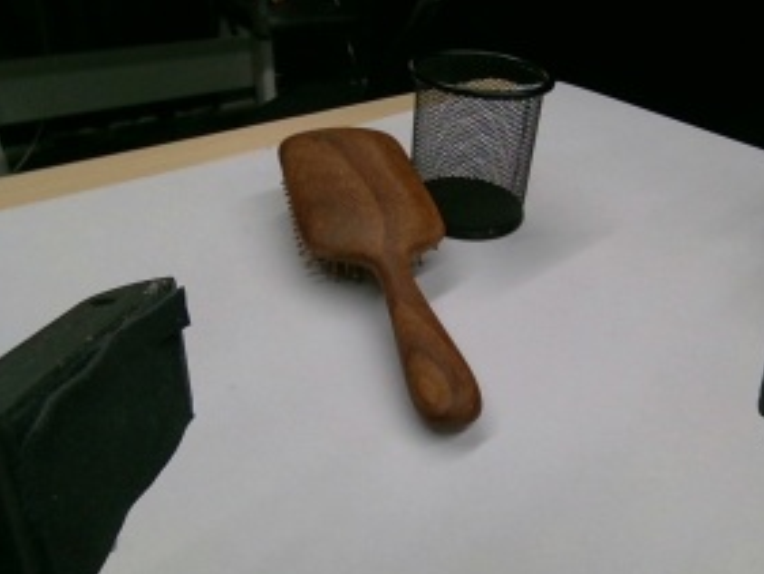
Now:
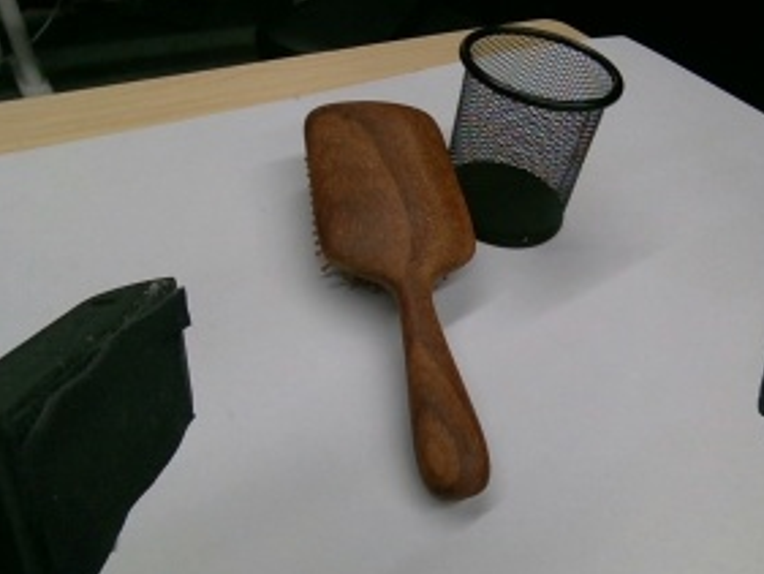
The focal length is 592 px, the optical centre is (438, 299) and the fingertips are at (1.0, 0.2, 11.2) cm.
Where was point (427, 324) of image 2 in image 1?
[408, 288]
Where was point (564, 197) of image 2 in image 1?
[519, 194]
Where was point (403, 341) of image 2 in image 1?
[388, 310]
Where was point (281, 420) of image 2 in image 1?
[280, 387]
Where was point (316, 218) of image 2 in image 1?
[297, 222]
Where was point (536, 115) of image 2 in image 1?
[484, 112]
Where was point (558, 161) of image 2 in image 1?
[509, 158]
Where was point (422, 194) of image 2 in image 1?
[391, 189]
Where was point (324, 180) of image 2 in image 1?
[301, 189]
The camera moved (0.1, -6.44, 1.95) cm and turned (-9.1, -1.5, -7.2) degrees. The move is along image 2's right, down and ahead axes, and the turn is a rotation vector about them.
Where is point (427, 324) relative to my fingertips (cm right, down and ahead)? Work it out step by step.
Match in image 1: (408, 288)
Lens distortion: small
With the camera's turn undone = (408, 288) rotated by (9.1, 1.5, 7.2) degrees = (431, 190)
Shift in y = 190 − 324 = -134 px
Pixels from centre = 190 − 299 = -109 px
Depth = (focal length × move down − pixels from centre × move ahead) / shift = (592 × (-6.44) − (-109) × 1.95) / (-134) = (-3812.48 − (-212.55)) / (-134) = -3599.93 / (-134) = 26.9 cm
Right of the camera = (x − centre x) × depth / focal length = (427 − 438) × 26.9 / 592 = -0.5 cm
Down from the camera = (y − centre y) × depth / focal length = (324 − 299) × 26.9 / 592 = 1.1 cm
Offset = (right, down, depth) − fingertips = (-0.5, 1.1, 26.9) − (1.0, 0.2, 11.2) = (-1.5, 0.9, 15.7) cm
Between the fingers? no
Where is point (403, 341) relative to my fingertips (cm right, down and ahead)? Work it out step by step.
Match in image 1: (388, 310)
Lens distortion: small
With the camera's turn undone = (388, 310) rotated by (9.1, 1.5, 7.2) degrees = (408, 210)
Shift in y = 210 − 341 = -131 px
Pixels from centre = 210 − 299 = -89 px
Depth = (focal length × move down − pixels from centre × move ahead) / shift = (592 × (-6.44) − (-89) × 1.95) / (-131) = (-3812.48 − (-173.55)) / (-131) = -3638.93 / (-131) = 27.8 cm
Right of the camera = (x − centre x) × depth / focal length = (403 − 438) × 27.8 / 592 = -1.6 cm
Down from the camera = (y − centre y) × depth / focal length = (341 − 299) × 27.8 / 592 = 2.0 cm
Offset = (right, down, depth) − fingertips = (-1.6, 2.0, 27.8) − (1.0, 0.2, 11.2) = (-2.6, 1.8, 16.6) cm
Between the fingers? no
